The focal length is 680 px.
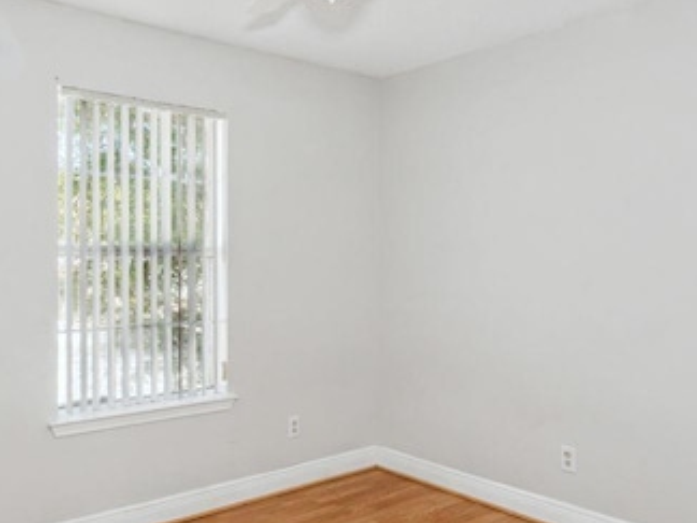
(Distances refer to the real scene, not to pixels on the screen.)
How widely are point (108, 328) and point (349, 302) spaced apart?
1.56 m

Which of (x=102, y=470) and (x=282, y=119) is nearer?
(x=102, y=470)

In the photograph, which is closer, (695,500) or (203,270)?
(695,500)

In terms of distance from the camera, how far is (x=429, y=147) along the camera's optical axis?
4.14 m

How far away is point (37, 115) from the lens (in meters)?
2.95

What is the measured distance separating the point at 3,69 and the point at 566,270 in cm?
280

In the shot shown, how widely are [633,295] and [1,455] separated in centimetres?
292

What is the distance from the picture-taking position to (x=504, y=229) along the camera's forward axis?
3758mm

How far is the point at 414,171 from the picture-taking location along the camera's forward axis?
4.22 metres

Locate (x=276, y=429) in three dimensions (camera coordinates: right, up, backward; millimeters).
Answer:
(-423, -960, -3861)

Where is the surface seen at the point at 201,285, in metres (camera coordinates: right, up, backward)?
(-0.80, -0.13, -3.58)

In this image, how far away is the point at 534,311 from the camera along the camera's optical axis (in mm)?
3619

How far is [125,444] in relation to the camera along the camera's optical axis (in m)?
3.24

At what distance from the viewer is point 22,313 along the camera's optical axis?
290cm

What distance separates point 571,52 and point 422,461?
2.42m

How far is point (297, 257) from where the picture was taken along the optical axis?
13.0ft

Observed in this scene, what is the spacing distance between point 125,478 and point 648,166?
2.84m

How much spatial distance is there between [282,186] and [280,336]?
0.87 metres

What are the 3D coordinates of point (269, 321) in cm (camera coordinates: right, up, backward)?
(-46, -34, -383)

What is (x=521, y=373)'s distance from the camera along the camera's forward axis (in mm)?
3674
